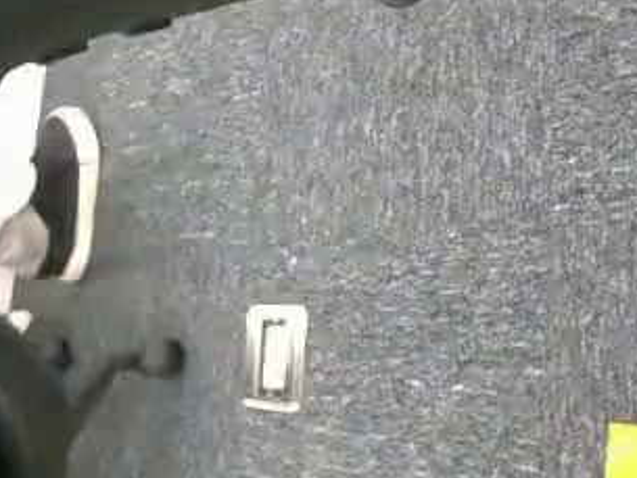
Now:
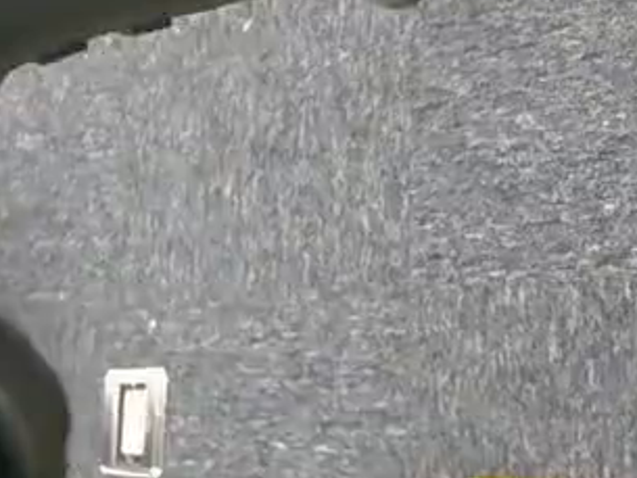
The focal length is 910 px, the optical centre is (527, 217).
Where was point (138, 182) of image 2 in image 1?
[281, 122]
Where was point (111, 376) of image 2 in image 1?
[254, 312]
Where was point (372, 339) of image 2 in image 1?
[512, 276]
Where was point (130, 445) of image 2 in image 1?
[271, 379]
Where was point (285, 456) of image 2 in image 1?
[421, 394]
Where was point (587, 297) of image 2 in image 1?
out of view
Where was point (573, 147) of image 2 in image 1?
out of view
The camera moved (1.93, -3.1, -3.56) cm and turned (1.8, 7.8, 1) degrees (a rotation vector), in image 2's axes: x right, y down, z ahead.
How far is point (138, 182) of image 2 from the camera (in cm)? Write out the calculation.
Same point in image 1: (281, 122)
Lens distortion: small
Without the rotation = (281, 122) rotated by (-1.8, -7.8, -1) degrees = (142, 153)
Parallax in y = 153 - 182 = -29 px
Pixels from centre = 153 - 217 = -64 px
Depth = (focal length · move down - pixels from centre · move ahead) / parallax = (910 · (-3.1) - (-64) · (-3.56)) / (-29) = (-2821 - 227.84) / (-29) = -3048.84 / (-29) = 105.1 cm
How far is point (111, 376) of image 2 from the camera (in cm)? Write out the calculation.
Same point in image 1: (254, 312)
Lens distortion: small
Without the rotation = (254, 312) rotated by (-1.8, -7.8, -1) degrees = (113, 353)
Parallax in y = 353 - 376 = -23 px
Pixels from centre = 353 - 217 = 136 px
Depth = (focal length · move down - pixels from centre · move ahead) / parallax = (910 · (-3.1) - 136 · (-3.56)) / (-23) = (-2821 - (-484.16)) / (-23) = -2336.84 / (-23) = 101.6 cm
